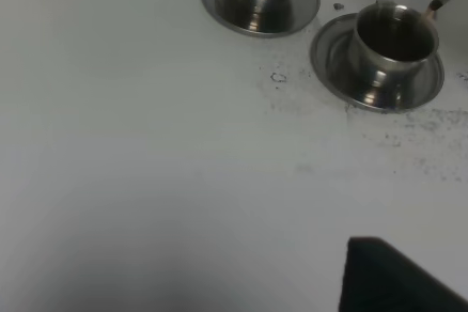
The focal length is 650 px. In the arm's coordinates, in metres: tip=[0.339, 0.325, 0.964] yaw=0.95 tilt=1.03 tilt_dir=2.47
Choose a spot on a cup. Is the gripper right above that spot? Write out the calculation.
Cup: pixel (392, 35)
Where the gripper would land: below the image
Error right in the image ≈ 0.186 m
Error up in the image ≈ 0.259 m
Image right, in the arm's axes = (cos(yaw), sin(yaw)) = (cos(0.95), sin(0.95)) = (0.582, 0.813)
Image up, in the arm's axes = (-sin(yaw), cos(yaw)) = (-0.813, 0.582)
Move = error right × image right + error up × image up = 0.186 × (0.582, 0.813) + 0.259 × (-0.813, 0.582) = (-0.102, 0.302) m
Goal = tip + move = (0.339, 0.325) + (-0.102, 0.302) = (0.237, 0.627) m
Distance to move = √((-0.102)² + 0.302²) = 0.319 m
Lined up (within 0.02 m)? 0.319 ≥ 0.02, so no
